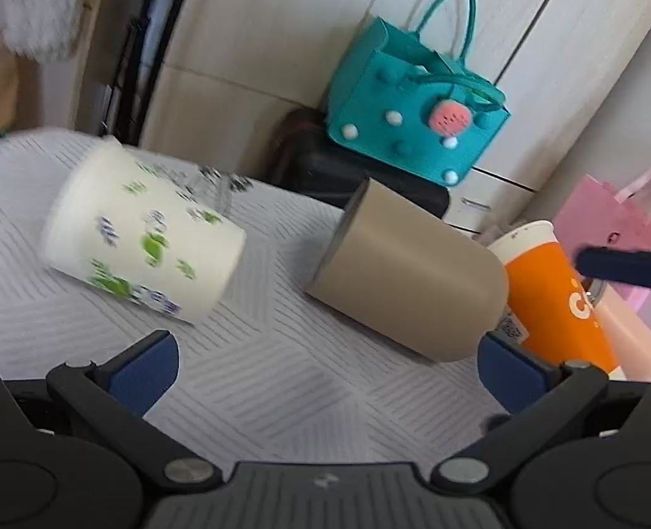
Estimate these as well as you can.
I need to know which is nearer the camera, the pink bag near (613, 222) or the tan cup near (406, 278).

The tan cup.

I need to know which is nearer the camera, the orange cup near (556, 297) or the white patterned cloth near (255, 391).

The white patterned cloth.

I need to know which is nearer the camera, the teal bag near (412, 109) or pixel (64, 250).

Pixel (64, 250).

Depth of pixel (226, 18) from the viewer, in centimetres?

About 76.3 cm.

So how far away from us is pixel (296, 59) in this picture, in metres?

About 0.848 m.

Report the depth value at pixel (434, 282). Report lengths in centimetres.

About 24.7 cm.

